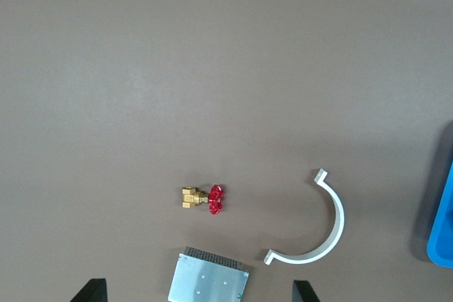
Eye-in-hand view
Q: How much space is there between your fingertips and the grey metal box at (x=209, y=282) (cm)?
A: 42.5
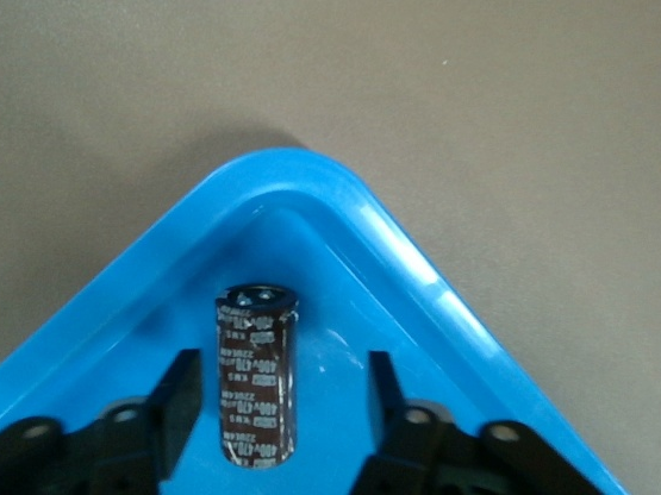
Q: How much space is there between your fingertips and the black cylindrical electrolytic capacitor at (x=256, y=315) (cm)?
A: 3.3
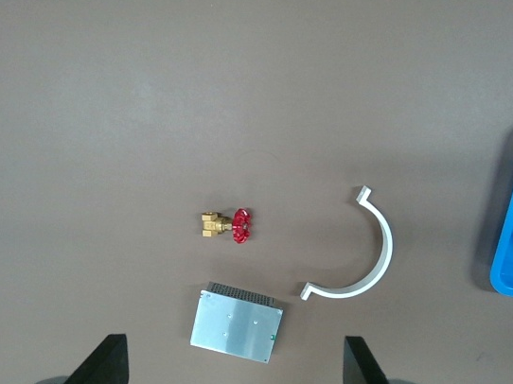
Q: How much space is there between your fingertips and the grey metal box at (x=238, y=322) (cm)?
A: 42.0
